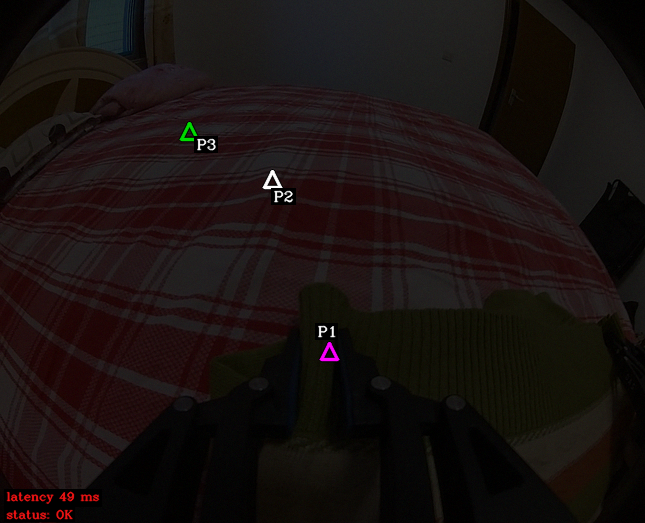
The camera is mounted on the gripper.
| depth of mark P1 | 10.6 centimeters |
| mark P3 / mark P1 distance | 45.1 centimeters |
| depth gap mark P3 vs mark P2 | 12.3 centimeters |
